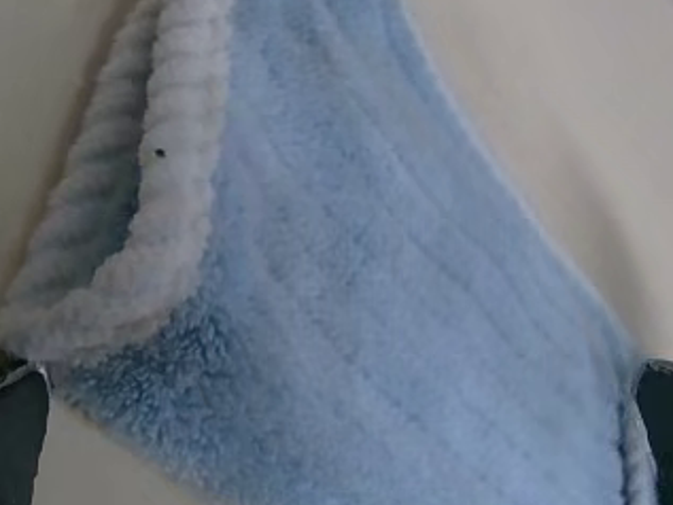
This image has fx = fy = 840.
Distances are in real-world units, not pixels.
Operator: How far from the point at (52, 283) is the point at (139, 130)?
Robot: 2.4 cm
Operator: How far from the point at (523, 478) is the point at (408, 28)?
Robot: 9.8 cm
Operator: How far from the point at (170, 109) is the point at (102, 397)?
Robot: 3.7 cm
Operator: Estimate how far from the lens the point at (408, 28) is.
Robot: 18.0 cm
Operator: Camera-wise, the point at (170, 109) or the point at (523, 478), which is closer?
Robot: the point at (170, 109)
